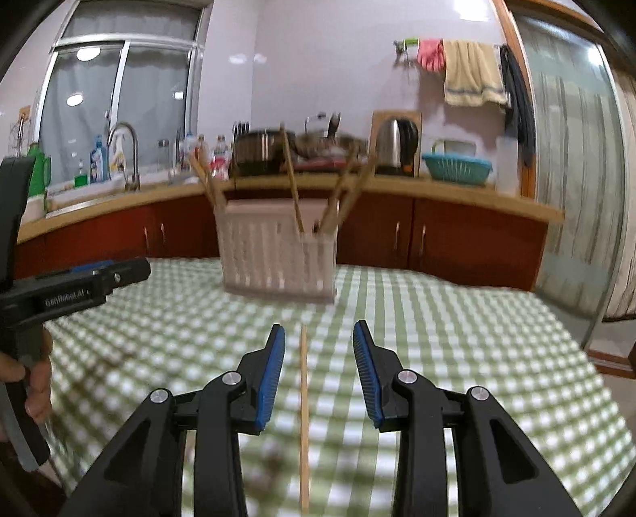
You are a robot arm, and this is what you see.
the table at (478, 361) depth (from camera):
22.9 cm
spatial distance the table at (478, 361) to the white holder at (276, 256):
30.0 cm
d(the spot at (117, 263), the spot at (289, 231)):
22.5 cm
